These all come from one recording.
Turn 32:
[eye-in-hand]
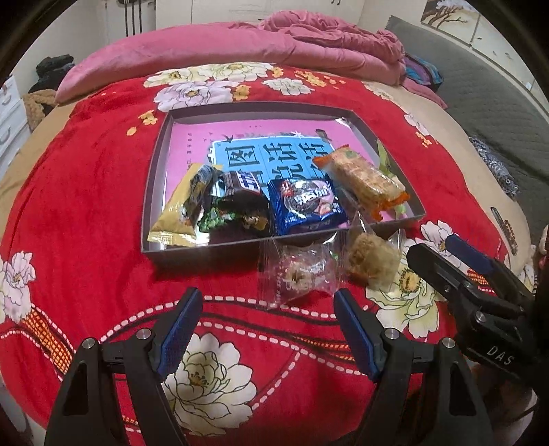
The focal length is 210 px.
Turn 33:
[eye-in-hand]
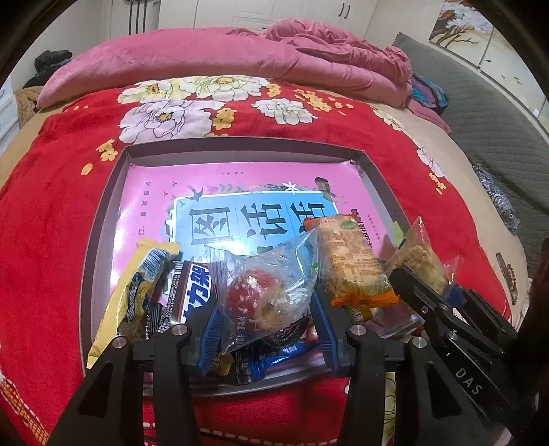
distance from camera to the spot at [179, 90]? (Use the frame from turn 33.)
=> I'd say 303 millimetres.
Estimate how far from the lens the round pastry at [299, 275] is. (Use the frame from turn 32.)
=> Maybe 153 millimetres.
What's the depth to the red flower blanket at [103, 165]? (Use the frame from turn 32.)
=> Around 210 millimetres.
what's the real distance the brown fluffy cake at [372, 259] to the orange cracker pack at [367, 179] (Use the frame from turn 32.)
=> roughly 78 millimetres
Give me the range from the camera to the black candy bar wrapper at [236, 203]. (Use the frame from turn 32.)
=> It's roughly 161 millimetres from the lens.
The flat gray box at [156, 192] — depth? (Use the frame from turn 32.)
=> The depth is 189 millimetres.
